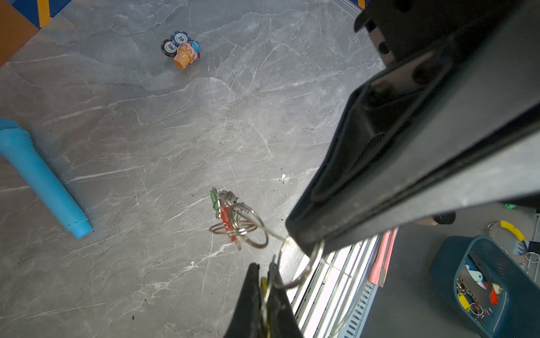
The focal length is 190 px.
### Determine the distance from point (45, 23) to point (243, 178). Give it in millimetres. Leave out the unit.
505

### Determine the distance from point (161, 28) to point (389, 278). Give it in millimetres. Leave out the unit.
745

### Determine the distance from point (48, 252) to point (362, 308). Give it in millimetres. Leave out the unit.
625

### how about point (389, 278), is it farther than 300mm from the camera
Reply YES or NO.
YES.

